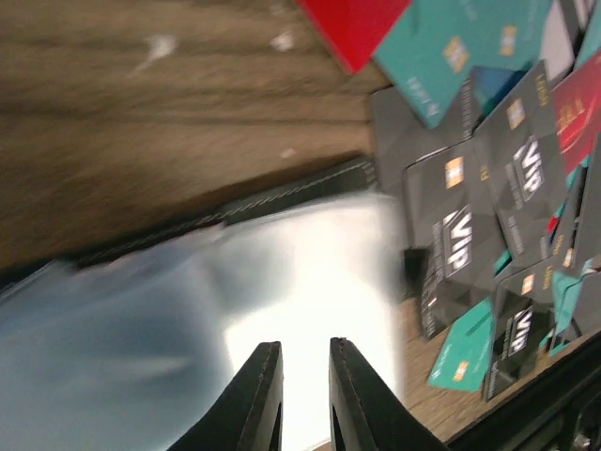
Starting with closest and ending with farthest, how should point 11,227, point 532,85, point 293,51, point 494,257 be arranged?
point 11,227 < point 293,51 < point 532,85 < point 494,257

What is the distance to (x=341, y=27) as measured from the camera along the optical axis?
0.352ft

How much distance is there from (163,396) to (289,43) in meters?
0.10

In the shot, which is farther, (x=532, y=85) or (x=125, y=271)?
(x=532, y=85)

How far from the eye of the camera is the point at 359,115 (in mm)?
121

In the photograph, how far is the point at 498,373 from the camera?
22.4 cm

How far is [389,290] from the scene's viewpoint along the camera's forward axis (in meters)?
0.15

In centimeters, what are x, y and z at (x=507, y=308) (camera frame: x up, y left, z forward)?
(-4.5, -11.5, 20.7)

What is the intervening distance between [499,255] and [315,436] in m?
0.13

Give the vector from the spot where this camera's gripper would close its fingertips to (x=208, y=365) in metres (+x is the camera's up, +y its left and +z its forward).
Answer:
(-0.003, 0.027, 0.006)

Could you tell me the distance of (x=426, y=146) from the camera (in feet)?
0.46

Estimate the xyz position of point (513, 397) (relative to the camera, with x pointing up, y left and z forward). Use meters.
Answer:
(-0.128, -0.159, 0.277)

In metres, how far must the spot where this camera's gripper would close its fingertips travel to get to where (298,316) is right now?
0.02

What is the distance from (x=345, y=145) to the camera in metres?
0.12

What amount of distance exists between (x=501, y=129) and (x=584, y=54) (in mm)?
76

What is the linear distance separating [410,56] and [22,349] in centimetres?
13.4

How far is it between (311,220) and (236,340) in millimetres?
41

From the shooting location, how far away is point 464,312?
0.600 feet

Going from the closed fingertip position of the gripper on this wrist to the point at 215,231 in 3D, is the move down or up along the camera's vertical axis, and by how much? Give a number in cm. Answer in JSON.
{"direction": "up", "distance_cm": 3.4}

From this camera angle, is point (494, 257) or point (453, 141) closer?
point (453, 141)

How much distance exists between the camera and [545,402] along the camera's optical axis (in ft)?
0.96

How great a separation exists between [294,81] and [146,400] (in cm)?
9.5

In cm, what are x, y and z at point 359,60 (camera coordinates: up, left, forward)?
(5.2, -1.7, 11.3)

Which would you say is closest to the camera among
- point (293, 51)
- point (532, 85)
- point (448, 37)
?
point (293, 51)

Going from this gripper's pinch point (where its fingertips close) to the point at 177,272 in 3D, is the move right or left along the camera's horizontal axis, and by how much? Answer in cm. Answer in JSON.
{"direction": "left", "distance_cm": 3.1}

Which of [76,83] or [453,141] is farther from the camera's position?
[453,141]

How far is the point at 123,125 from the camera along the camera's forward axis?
8.5 cm
